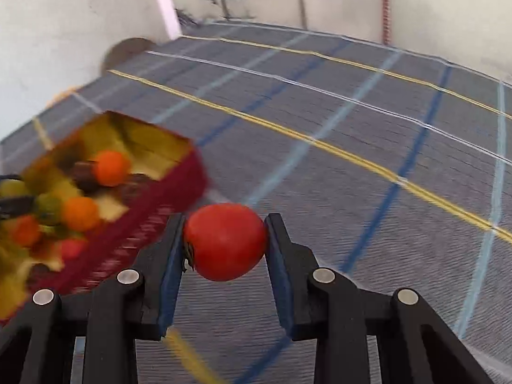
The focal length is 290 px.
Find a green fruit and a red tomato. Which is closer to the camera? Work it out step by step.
Green fruit: pixel (9, 188), depth ≈ 21.8 cm
Red tomato: pixel (225, 236), depth ≈ 10.4 cm
Compare the depths: 10.4 < 21.8
Closer to the camera: red tomato
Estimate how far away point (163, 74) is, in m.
0.539
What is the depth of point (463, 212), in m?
0.182
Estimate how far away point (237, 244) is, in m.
0.103
